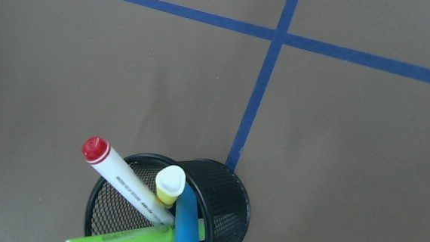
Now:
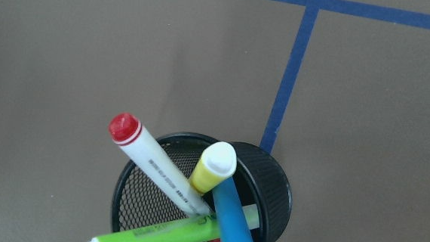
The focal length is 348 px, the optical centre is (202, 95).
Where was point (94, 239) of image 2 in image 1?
[67, 241]
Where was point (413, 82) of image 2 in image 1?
[358, 115]
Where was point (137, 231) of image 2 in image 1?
[105, 237]
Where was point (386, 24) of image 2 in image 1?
[339, 61]
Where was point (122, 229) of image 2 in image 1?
[93, 234]
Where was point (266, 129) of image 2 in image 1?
[232, 149]
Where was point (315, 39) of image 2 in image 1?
[278, 71]
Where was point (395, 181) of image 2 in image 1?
[339, 201]
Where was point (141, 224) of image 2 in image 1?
[112, 230]
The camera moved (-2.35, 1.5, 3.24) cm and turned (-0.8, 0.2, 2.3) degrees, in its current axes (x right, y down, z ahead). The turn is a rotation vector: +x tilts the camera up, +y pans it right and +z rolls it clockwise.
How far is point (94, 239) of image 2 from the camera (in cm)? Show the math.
Match in image 1: (67, 241)
Lens distortion: small
Without the rotation = (67, 241) rotated by (0.8, -0.2, -2.3) degrees = (72, 241)
Disparity in x = 72 - 94 = -22 px
Pixels from centre = 72 - 202 = -130 px
Depth = (focal length * move right - pixels from centre * move ahead) / disparity = (348 * (-2.35) - (-130) * 3.24) / (-22) = (-817.8 - (-421.2)) / (-22) = -396.6 / (-22) = 18.0 cm
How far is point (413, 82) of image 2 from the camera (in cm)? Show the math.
Match in image 1: (358, 115)
Lens distortion: small
Without the rotation = (358, 115) rotated by (0.8, -0.2, -2.3) degrees = (357, 104)
Disparity in x = 357 - 413 = -56 px
Pixels from centre = 357 - 202 = 155 px
Depth = (focal length * move right - pixels from centre * move ahead) / disparity = (348 * (-2.35) - 155 * 3.24) / (-56) = (-817.8 - 502.2) / (-56) = -1320 / (-56) = 23.6 cm
